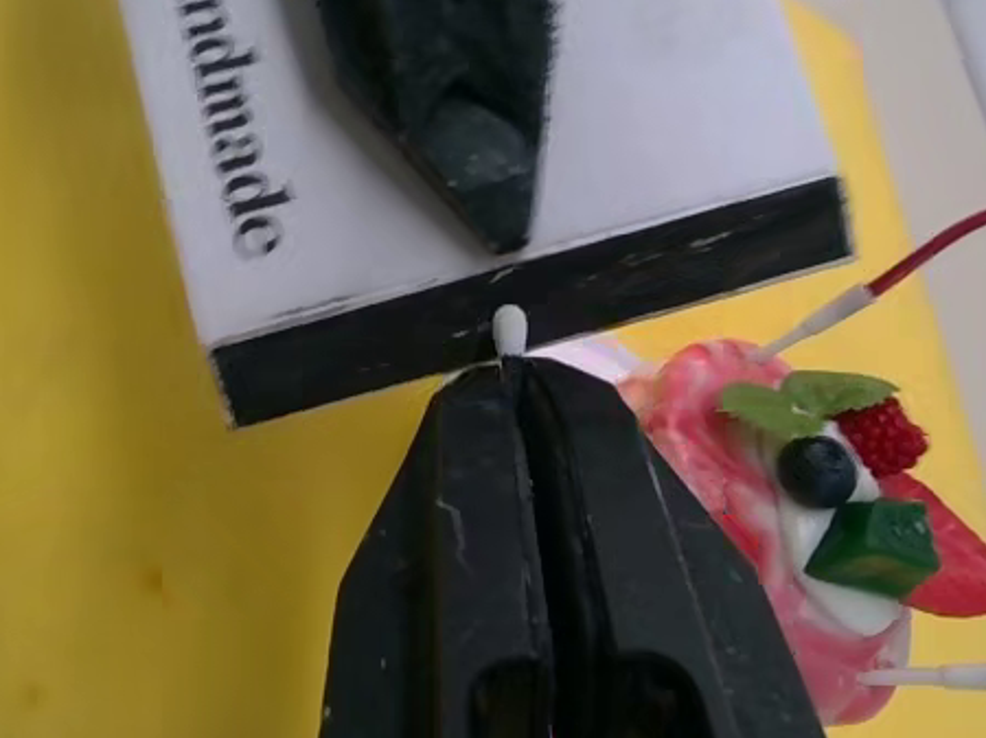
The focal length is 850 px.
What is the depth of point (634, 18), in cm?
11.0
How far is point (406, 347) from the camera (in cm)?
10.9
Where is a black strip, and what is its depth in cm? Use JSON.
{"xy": [614, 281], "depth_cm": 11.0}
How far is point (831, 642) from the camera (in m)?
0.16
